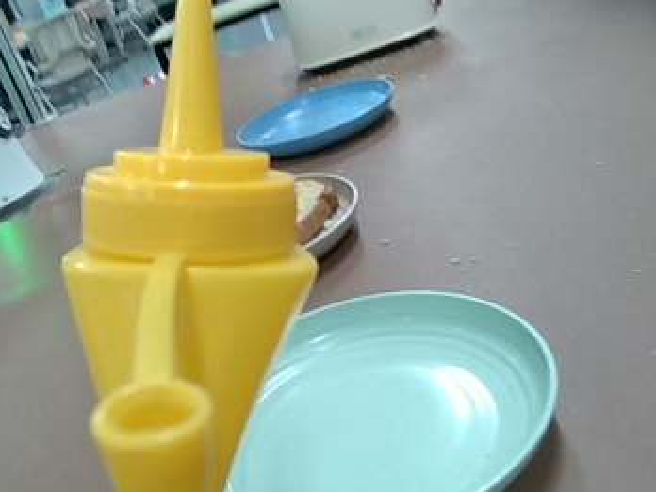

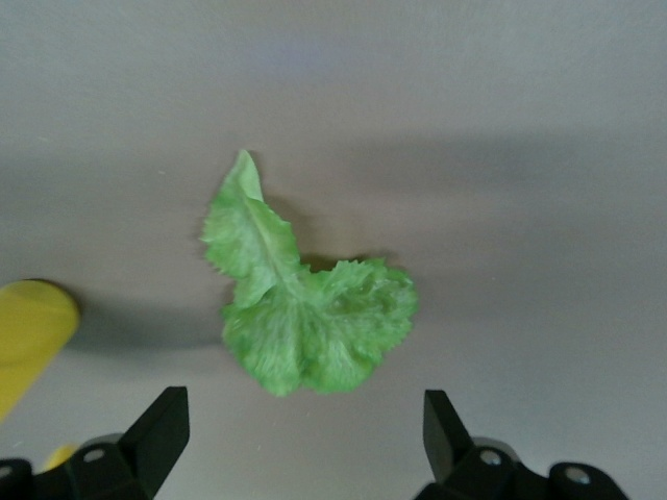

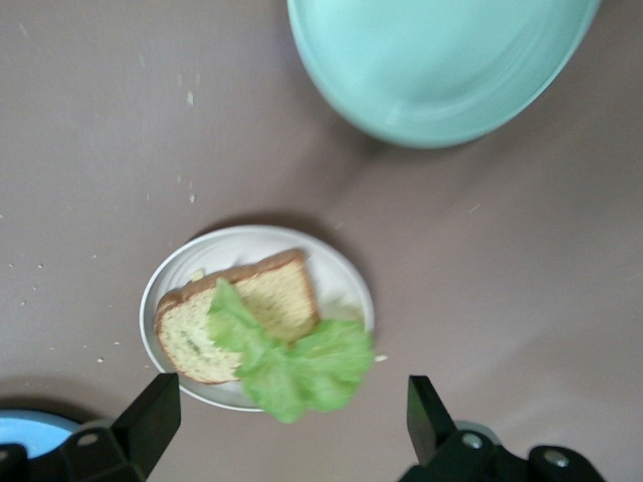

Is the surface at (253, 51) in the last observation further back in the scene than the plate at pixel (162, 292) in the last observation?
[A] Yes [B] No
[B] No
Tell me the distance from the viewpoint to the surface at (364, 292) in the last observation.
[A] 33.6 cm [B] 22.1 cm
[A] 33.6 cm
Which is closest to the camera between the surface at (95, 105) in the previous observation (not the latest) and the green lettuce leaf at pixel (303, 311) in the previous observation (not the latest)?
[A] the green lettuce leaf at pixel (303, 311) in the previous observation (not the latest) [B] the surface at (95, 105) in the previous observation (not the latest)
[B] the surface at (95, 105) in the previous observation (not the latest)
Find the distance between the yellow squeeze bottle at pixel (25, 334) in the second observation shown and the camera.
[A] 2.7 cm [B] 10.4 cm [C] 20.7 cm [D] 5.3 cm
[C] 20.7 cm
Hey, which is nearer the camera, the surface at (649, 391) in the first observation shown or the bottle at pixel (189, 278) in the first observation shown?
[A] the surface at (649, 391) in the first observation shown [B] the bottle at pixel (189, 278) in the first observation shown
[B] the bottle at pixel (189, 278) in the first observation shown
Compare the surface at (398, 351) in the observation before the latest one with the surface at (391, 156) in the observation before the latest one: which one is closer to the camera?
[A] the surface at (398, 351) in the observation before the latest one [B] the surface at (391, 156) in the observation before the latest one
[B] the surface at (391, 156) in the observation before the latest one
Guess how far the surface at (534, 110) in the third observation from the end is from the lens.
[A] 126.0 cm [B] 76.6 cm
[B] 76.6 cm
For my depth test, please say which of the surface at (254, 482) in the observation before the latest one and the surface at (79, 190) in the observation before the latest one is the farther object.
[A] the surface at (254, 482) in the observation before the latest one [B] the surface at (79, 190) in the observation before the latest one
[A] the surface at (254, 482) in the observation before the latest one
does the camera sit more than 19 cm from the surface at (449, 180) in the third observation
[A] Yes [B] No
[A] Yes
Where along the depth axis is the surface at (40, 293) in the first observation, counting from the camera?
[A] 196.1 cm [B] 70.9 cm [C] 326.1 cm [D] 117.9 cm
[B] 70.9 cm
